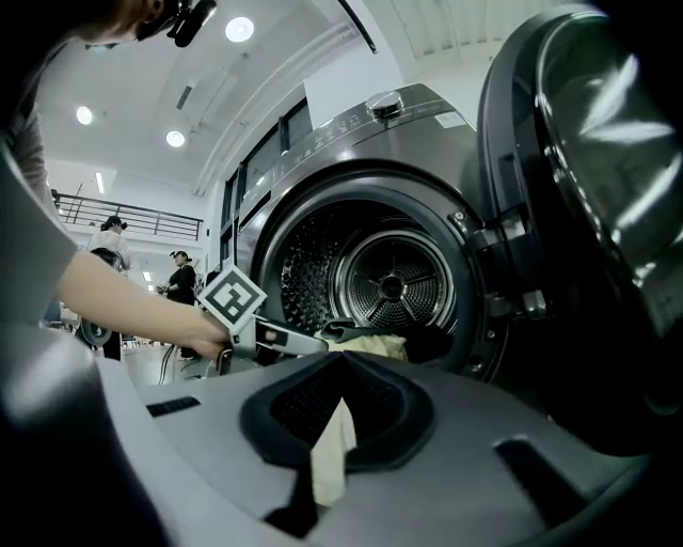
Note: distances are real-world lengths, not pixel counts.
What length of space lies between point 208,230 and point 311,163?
4758 mm

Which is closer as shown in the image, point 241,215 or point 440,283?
point 241,215

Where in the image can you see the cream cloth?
[334,455]

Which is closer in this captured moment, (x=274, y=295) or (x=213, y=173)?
(x=274, y=295)

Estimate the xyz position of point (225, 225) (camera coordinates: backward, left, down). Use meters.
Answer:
(-3.331, 2.788, -1.085)

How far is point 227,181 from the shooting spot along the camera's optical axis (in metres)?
3.815

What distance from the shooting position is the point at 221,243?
11.722 feet

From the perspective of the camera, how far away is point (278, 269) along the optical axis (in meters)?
0.361

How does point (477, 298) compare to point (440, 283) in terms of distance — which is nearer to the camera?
point (477, 298)

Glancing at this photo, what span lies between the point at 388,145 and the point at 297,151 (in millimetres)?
207

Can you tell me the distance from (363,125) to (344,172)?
3.73 inches

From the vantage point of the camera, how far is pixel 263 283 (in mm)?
350

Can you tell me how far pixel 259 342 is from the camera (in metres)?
0.200

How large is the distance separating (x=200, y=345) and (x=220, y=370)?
44mm

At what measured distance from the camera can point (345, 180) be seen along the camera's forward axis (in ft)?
0.811

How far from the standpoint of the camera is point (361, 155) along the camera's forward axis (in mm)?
216

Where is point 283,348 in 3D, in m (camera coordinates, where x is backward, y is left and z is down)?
(-0.214, 0.084, 0.114)

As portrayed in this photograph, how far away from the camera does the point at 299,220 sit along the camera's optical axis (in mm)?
301
